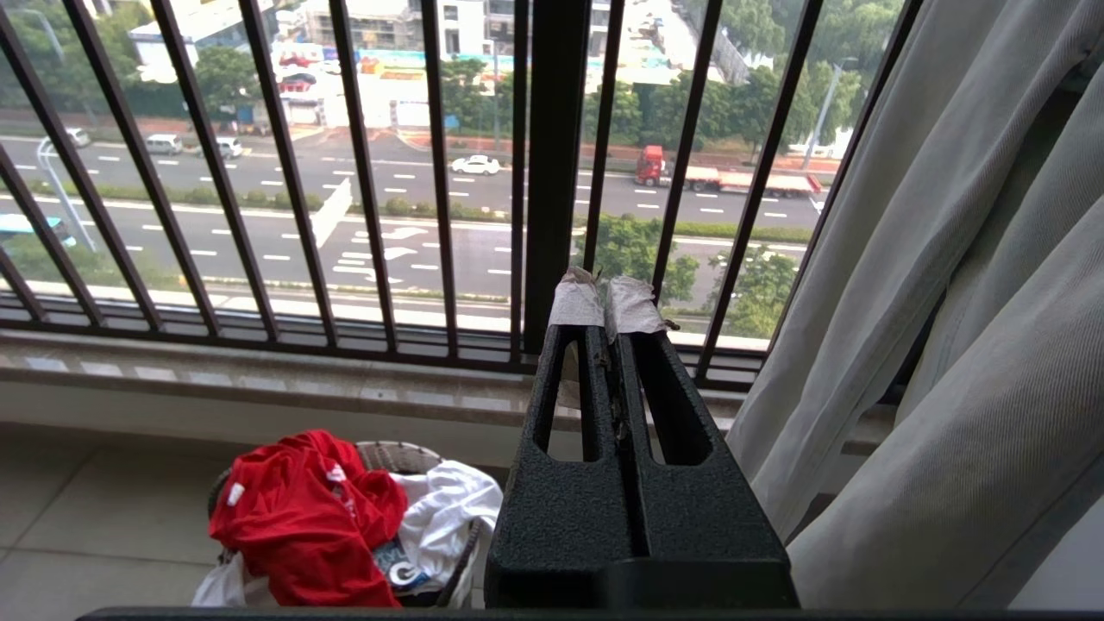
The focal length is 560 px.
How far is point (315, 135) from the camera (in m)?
0.899
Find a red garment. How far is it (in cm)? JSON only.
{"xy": [320, 507], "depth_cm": 80.8}
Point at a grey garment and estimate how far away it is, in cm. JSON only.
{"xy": [937, 222], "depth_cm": 36.9}
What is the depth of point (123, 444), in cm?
130.4
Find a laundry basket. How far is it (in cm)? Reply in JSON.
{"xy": [400, 458], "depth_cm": 96.4}
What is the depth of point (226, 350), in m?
1.182
